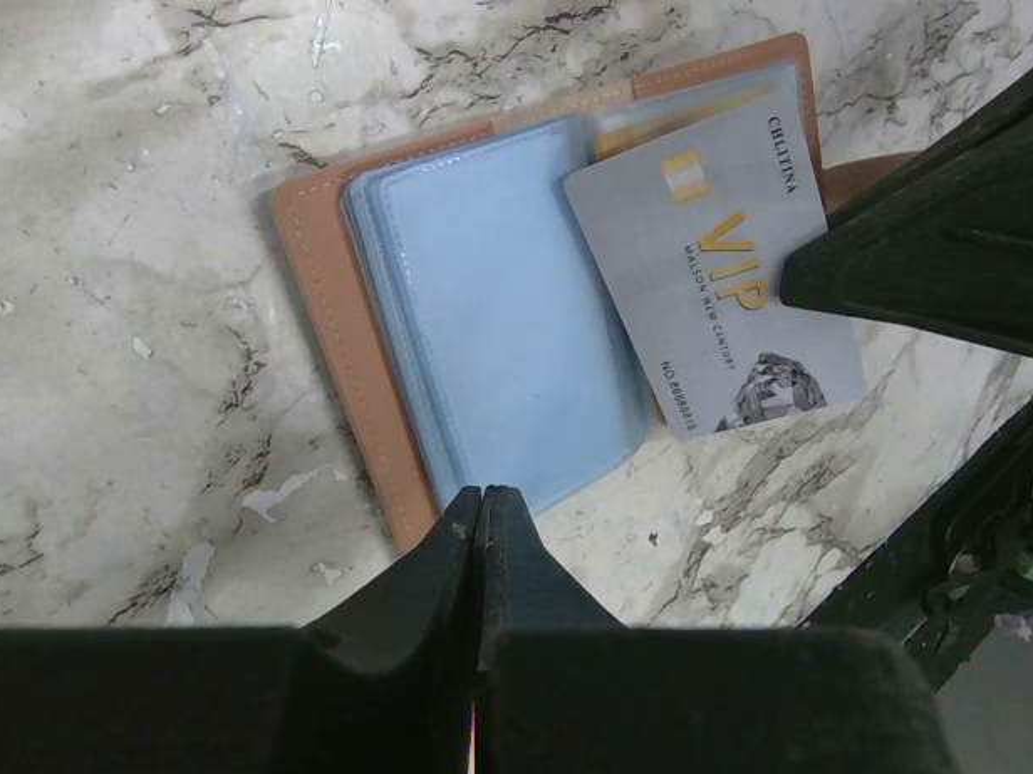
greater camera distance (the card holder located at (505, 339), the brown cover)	The card holder.
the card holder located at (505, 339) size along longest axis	0.09 m.
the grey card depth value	0.17 m.
